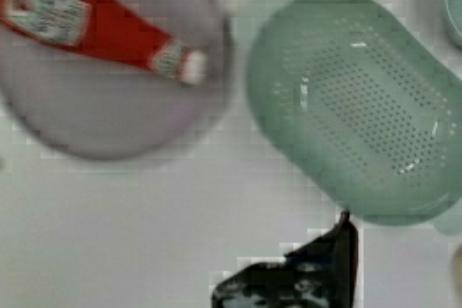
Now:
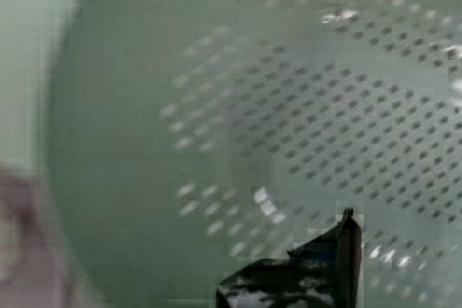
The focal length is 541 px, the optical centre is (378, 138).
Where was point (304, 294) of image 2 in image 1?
on the gripper
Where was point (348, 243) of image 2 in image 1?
on the gripper
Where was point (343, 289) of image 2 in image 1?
on the gripper
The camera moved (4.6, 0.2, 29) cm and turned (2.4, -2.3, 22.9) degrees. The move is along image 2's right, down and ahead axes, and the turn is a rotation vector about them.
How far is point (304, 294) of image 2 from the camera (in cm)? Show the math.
Same point in image 1: it moves with the camera, so can't triangulate
Depth ≈ 10.9 cm
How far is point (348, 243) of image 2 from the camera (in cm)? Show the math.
Same point in image 1: it moves with the camera, so can't triangulate
Depth ≈ 13.9 cm
